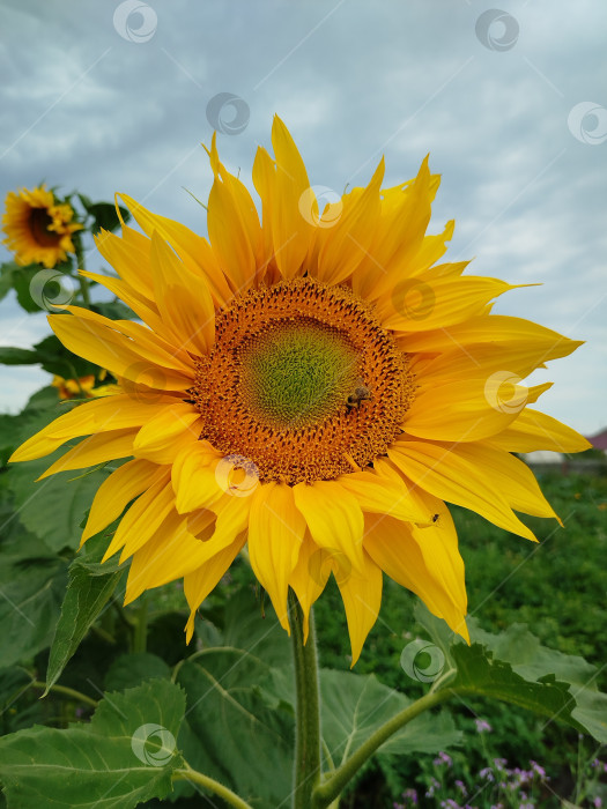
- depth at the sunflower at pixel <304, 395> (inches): 21
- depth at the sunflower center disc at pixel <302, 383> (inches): 22
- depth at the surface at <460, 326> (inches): 21
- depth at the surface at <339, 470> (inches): 20
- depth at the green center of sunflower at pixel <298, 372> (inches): 22
